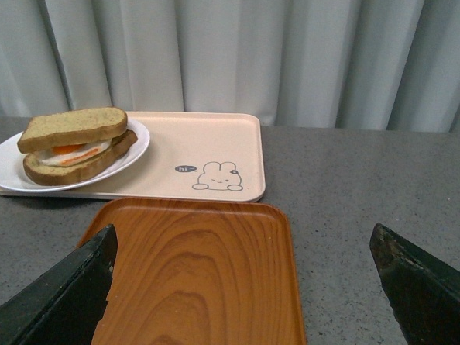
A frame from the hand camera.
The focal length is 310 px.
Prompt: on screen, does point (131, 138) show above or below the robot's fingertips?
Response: In the picture, point (131, 138) is above the robot's fingertips.

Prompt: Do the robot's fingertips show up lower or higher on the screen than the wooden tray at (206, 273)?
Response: The robot's fingertips are higher in the image.

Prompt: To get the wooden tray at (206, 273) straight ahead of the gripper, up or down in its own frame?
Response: Go down.

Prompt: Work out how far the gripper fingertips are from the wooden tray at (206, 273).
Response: Around 227 millimetres to the wooden tray at (206, 273).

